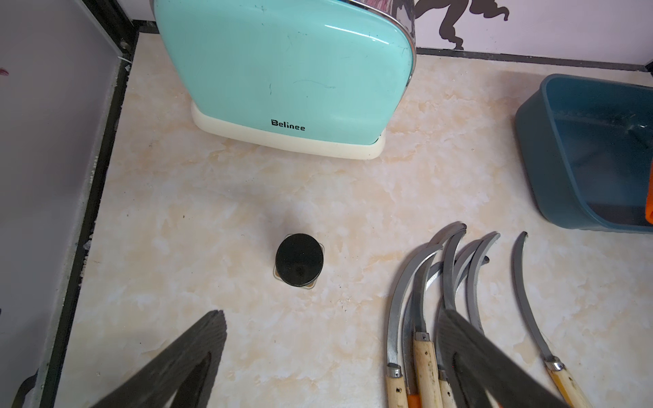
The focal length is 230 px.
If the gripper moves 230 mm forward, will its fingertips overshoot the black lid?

Yes.

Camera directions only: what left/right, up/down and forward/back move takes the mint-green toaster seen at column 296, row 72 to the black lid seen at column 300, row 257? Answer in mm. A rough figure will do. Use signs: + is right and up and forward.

[6, -157, -16]

